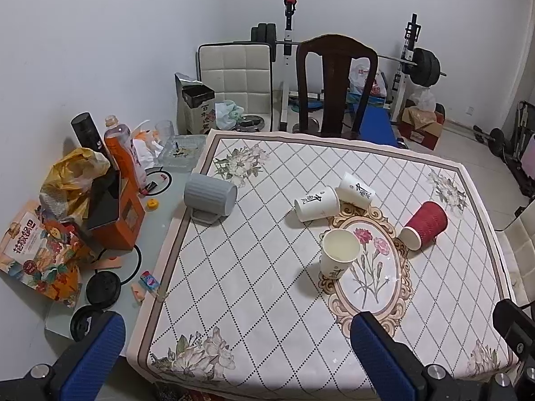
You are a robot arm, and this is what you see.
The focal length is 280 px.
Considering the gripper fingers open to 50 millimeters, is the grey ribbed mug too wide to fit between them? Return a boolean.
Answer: True
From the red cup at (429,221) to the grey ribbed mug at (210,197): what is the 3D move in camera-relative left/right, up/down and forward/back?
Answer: 487 millimeters to the left / 51 millimeters up / 87 millimeters forward.
